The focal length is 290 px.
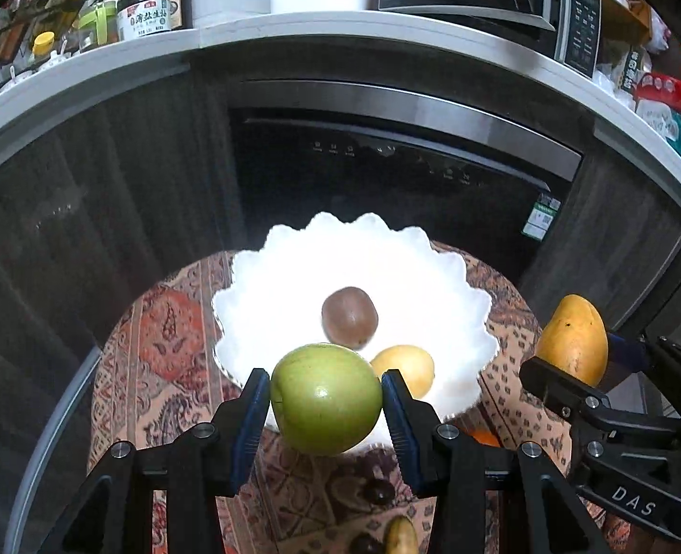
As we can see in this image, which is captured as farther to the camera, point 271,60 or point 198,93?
point 198,93

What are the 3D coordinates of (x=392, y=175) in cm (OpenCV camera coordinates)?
(8.5, -16.8, 45.7)

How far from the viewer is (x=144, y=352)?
0.29 meters

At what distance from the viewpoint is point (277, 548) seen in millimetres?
164

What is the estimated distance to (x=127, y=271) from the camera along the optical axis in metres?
0.38

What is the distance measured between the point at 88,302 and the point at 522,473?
1.600 feet

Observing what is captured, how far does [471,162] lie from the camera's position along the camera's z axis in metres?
0.39

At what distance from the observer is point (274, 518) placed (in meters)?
0.18

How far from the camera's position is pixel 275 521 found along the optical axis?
0.18 meters

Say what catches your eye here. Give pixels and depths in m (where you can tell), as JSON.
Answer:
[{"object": "small yellow fruit", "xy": [407, 368]}, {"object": "white scalloped bowl", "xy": [277, 263], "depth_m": 0.339}, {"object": "mango", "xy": [572, 339], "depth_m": 0.108}, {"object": "green apple", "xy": [326, 399], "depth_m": 0.095}, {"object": "brown kiwi", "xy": [350, 317], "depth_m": 0.288}]

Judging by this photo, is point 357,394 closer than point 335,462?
Yes

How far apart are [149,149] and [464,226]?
1.756 feet

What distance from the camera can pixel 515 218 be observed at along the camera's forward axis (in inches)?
16.66

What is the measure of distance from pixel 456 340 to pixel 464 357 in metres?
0.03

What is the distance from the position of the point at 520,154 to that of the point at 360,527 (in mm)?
501

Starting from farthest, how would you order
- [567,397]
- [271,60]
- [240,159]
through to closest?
[240,159], [271,60], [567,397]

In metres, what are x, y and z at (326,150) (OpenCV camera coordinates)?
(-0.021, -0.212, 0.460)

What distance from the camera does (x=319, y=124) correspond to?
432 millimetres
